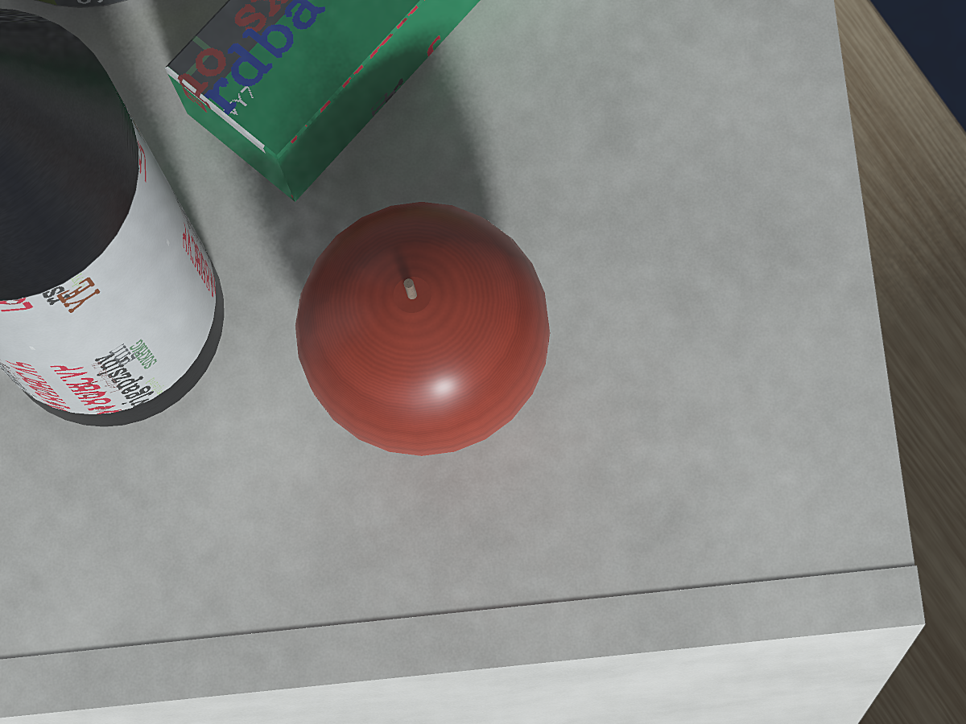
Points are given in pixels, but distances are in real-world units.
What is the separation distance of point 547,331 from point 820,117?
0.115 m

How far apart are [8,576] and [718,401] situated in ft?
0.685

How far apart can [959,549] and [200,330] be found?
648mm

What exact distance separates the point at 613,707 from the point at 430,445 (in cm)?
16.2

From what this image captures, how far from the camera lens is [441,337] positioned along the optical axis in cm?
63.7

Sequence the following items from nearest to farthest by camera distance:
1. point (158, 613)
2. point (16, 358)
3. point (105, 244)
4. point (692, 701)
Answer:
point (105, 244) → point (16, 358) → point (158, 613) → point (692, 701)

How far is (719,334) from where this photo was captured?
27.44 inches

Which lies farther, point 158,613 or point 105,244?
point 158,613

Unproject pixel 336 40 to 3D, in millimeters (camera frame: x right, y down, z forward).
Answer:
(-42, -91, 689)

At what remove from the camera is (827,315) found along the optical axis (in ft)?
2.285

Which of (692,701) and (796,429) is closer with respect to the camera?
(796,429)

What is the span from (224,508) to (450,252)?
108 mm

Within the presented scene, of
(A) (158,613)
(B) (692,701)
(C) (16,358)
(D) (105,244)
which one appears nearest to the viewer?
(D) (105,244)

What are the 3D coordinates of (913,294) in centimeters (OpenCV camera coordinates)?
(22.6, -3.5, 127.1)

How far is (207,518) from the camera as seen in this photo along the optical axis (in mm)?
692

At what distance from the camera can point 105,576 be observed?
689mm

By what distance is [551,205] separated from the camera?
2.332 feet

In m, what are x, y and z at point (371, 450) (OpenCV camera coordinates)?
(-0.032, 0.025, 0.694)

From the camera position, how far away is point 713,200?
708 millimetres

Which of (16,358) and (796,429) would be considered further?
(796,429)

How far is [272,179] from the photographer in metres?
0.712

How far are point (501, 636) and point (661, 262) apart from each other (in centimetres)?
11.9

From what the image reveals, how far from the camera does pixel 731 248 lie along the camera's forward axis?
0.704m
